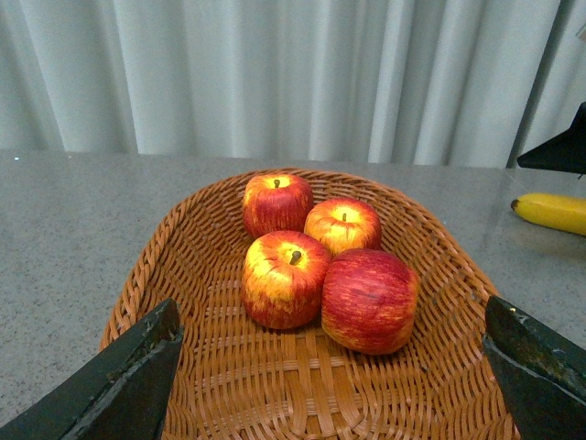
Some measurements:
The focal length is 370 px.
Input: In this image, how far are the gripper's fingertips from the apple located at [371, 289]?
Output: 130 millimeters
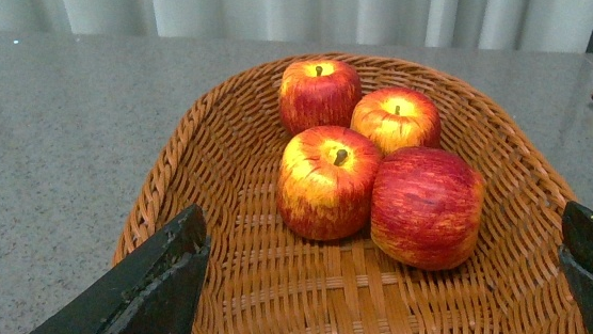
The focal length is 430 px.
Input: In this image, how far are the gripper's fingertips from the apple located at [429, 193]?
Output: 130 millimeters
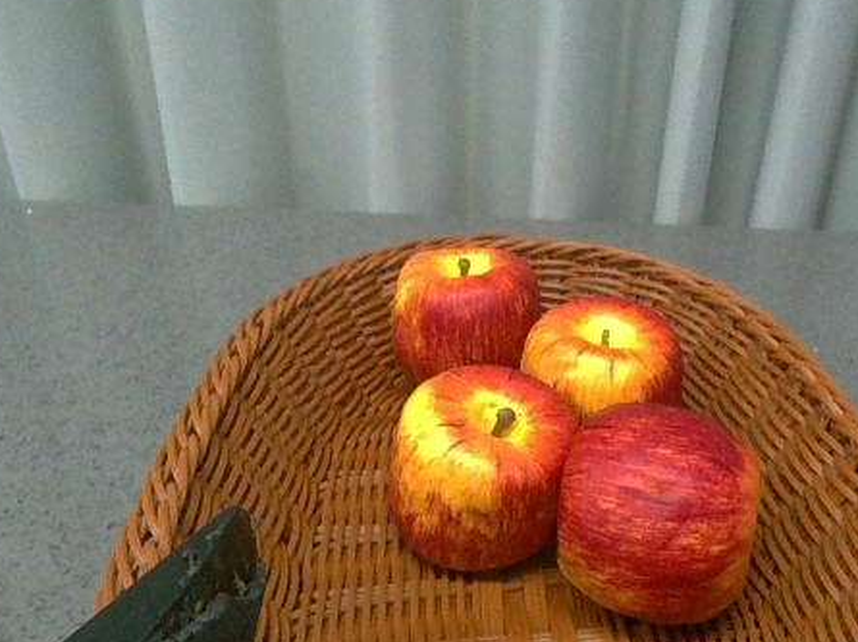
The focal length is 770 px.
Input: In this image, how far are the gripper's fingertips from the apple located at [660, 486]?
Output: 133 millimeters
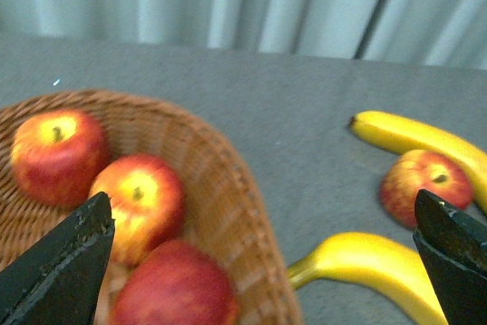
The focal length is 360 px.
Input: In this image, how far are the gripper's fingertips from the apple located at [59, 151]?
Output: 189 millimeters
